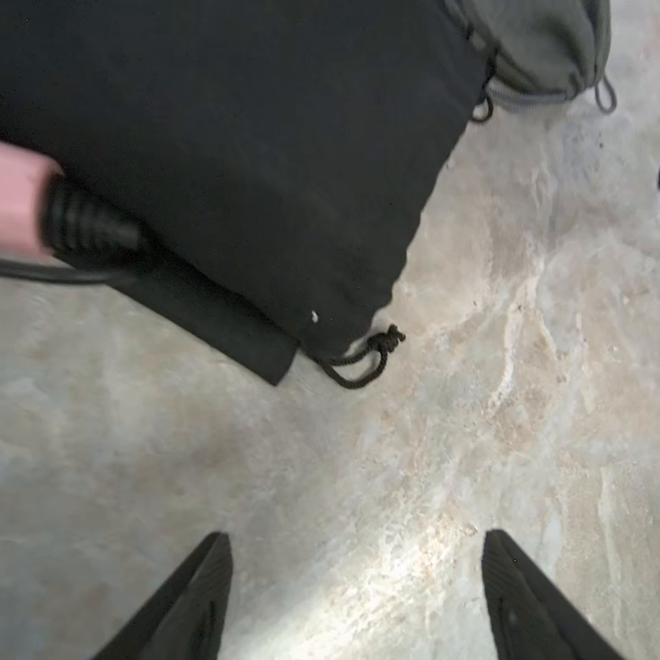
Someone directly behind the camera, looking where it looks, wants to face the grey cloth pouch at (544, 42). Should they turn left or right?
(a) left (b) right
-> b
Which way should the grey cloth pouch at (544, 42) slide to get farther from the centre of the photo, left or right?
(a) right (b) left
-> a
